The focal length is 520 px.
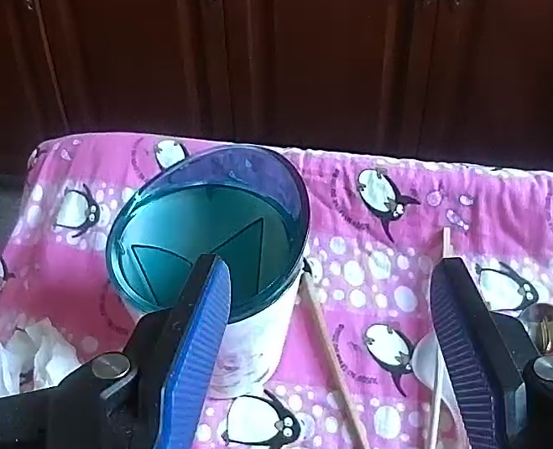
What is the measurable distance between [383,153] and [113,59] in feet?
2.000

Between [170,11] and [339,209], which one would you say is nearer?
[339,209]

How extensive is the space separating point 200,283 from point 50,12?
1026mm

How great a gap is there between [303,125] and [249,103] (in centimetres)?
12.2

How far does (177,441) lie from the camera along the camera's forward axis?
83mm

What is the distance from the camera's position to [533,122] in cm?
98.6

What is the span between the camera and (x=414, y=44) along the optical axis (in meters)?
0.906

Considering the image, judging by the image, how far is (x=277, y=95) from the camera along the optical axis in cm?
102.1

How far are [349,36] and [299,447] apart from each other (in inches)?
30.88

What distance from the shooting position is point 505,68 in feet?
2.990

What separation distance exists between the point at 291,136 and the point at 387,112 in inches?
8.26

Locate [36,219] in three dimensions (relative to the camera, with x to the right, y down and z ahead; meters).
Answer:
(-0.233, 0.002, 0.465)

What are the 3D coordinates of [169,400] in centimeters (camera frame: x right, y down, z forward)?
(-1.9, 3.1, 8.5)

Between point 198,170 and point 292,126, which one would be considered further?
point 292,126

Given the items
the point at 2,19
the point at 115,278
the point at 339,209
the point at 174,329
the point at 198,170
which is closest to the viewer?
the point at 174,329

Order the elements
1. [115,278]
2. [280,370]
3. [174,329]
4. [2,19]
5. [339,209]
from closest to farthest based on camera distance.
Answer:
[174,329], [115,278], [280,370], [339,209], [2,19]

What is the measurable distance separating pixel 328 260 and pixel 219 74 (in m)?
0.674

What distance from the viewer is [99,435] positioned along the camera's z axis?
73 mm

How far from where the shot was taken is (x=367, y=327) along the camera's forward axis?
1.273ft

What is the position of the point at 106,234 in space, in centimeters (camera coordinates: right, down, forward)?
(-14.8, 1.1, 43.7)

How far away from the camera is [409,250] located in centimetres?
42.8

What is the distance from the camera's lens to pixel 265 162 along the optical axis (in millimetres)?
321
